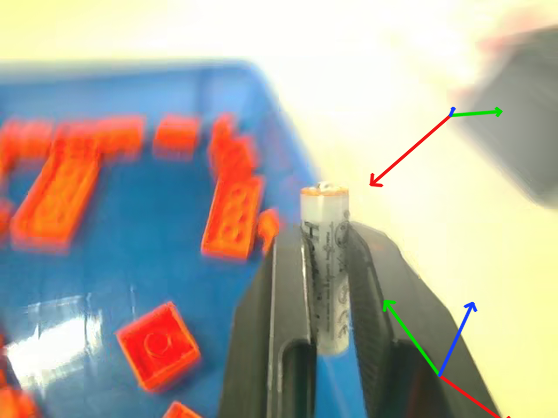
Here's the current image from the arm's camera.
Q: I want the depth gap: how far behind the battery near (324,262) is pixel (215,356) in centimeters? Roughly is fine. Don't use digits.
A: nine centimetres
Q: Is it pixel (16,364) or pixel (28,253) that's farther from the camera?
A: pixel (28,253)
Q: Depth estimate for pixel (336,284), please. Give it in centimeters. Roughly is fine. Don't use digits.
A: ten centimetres
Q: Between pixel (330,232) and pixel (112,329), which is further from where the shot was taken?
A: pixel (112,329)
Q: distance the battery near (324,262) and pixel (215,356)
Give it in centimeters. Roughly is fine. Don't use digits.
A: twelve centimetres
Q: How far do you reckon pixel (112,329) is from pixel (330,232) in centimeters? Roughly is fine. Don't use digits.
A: sixteen centimetres
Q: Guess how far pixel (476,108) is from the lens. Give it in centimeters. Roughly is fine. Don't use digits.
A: thirty-four centimetres
